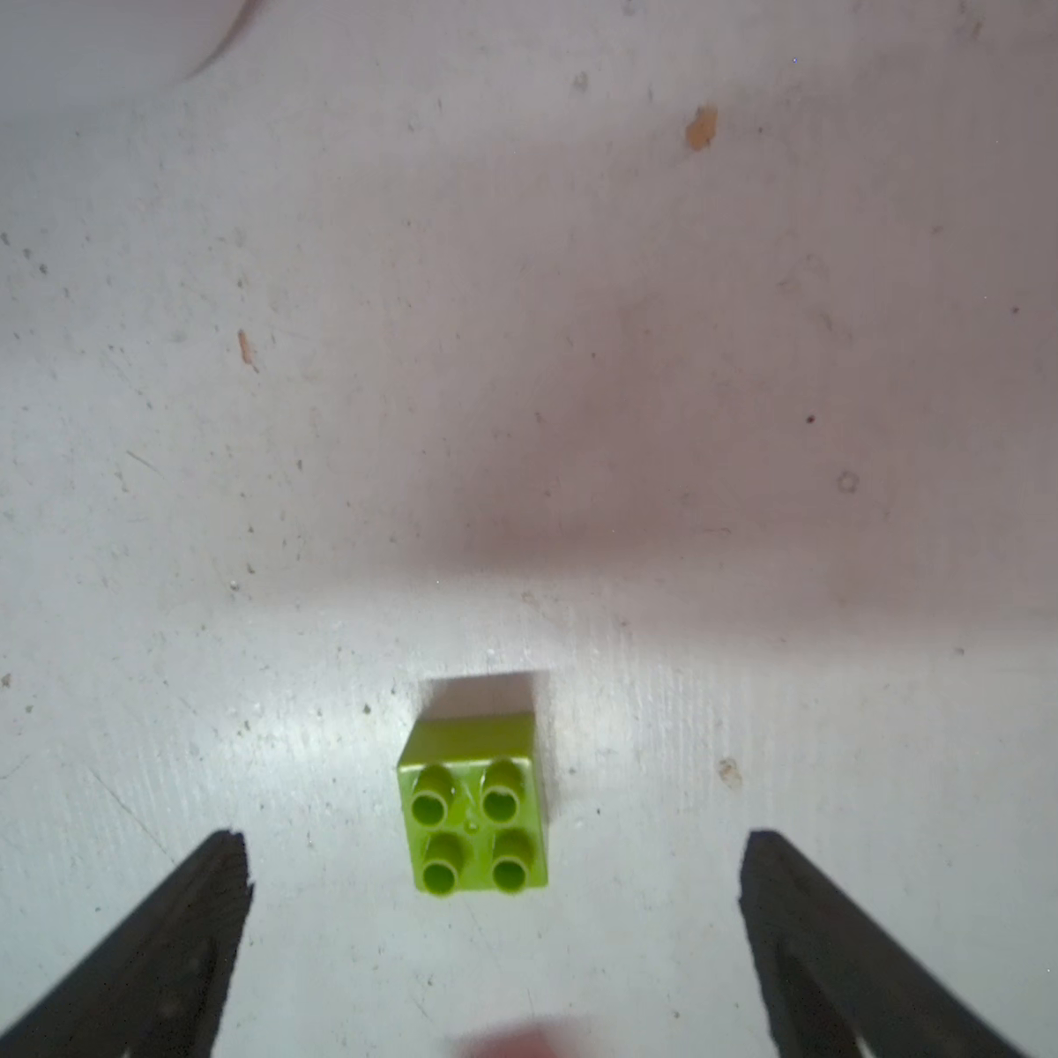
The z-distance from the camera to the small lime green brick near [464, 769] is 13.4 cm.
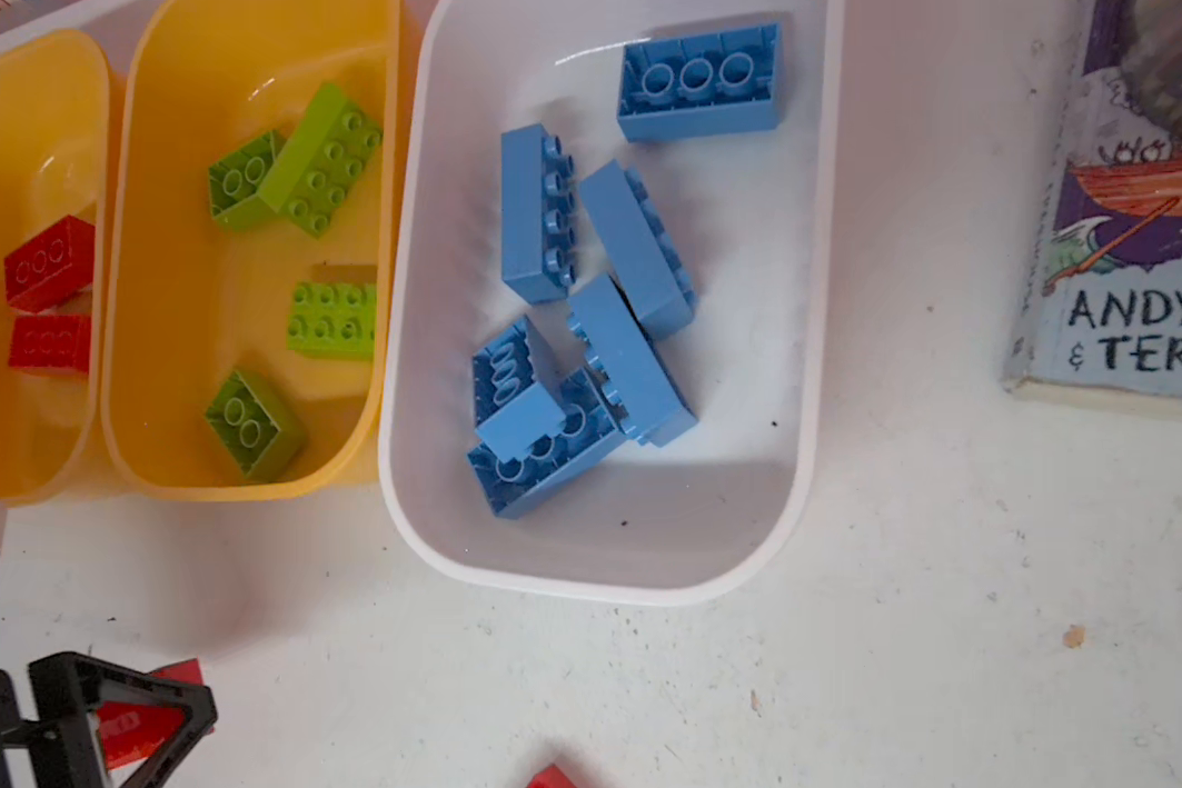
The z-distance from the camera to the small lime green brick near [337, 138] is 37.1 cm.
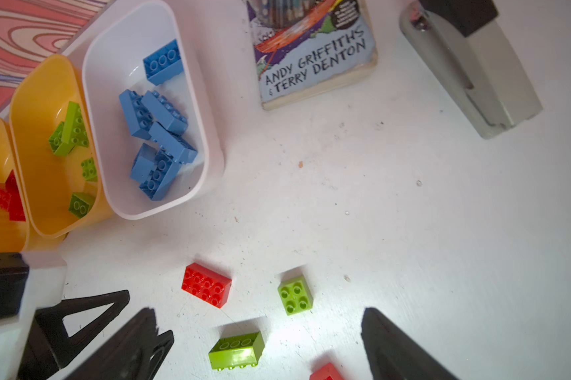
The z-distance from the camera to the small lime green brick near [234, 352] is 26.8 cm.
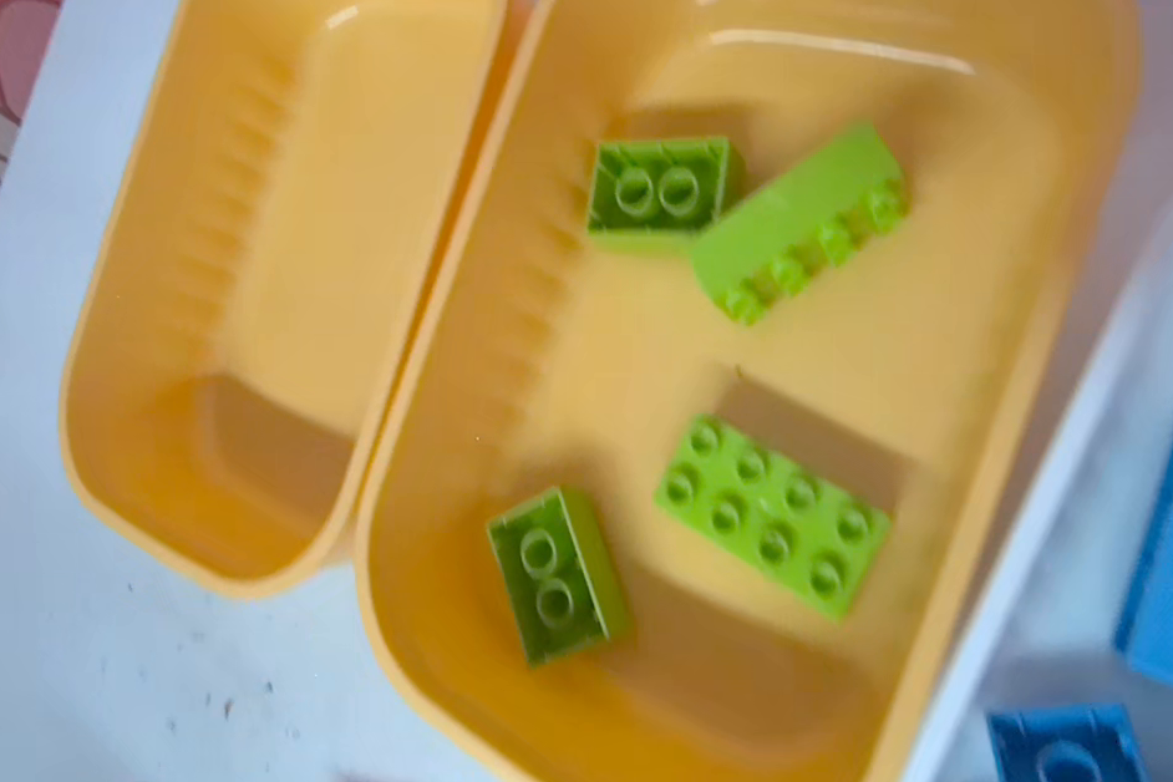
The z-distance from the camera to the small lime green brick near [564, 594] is 28.0 cm.
